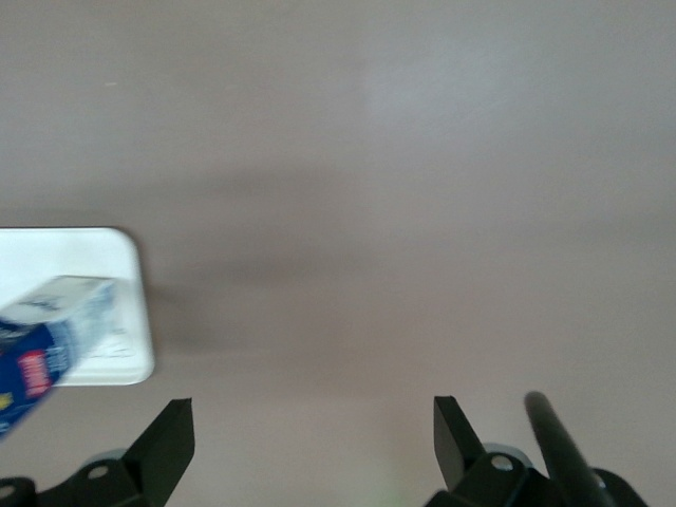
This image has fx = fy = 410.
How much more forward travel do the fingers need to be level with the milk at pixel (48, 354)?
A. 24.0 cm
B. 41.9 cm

A.

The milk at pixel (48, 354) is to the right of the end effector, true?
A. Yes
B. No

B.

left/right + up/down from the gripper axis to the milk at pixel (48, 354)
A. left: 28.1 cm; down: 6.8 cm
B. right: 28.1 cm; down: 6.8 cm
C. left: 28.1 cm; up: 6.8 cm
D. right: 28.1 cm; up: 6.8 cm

A.

